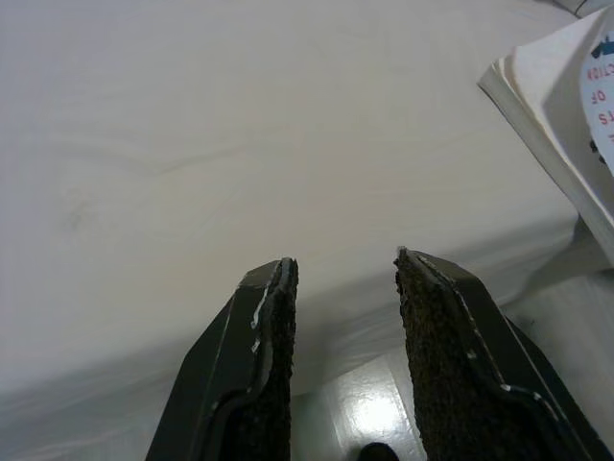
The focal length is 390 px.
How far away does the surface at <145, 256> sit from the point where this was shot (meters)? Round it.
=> about 0.28 m
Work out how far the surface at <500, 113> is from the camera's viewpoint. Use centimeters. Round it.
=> about 30 cm
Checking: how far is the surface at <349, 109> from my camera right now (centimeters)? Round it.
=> about 32 cm
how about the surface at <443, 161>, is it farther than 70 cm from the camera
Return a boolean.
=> false
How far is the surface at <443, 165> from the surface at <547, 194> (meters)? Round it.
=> about 0.08 m
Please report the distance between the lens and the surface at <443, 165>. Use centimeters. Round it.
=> about 29 cm
